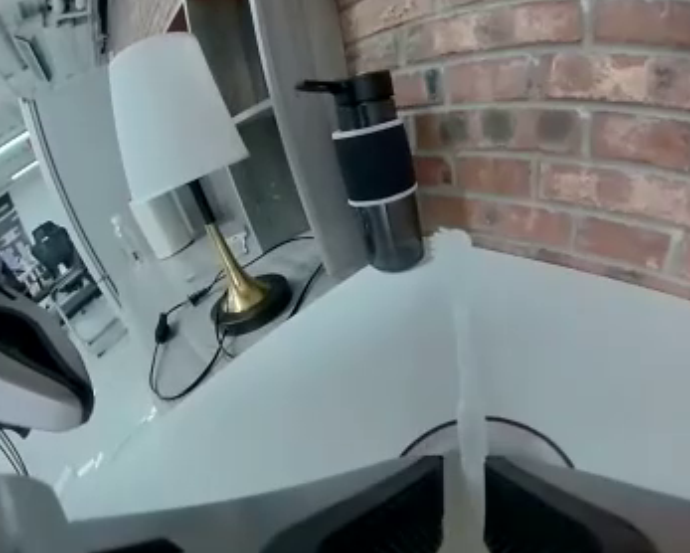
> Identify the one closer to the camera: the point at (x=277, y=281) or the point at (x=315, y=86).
the point at (x=315, y=86)
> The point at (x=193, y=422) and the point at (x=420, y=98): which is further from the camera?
the point at (x=420, y=98)
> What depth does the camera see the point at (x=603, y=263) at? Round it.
~27 centimetres
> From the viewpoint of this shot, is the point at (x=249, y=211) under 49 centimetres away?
no
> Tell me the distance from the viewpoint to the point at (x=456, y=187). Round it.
~41 centimetres
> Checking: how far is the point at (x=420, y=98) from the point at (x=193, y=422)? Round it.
~47 centimetres
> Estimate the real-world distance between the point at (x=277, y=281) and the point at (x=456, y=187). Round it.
~31 centimetres
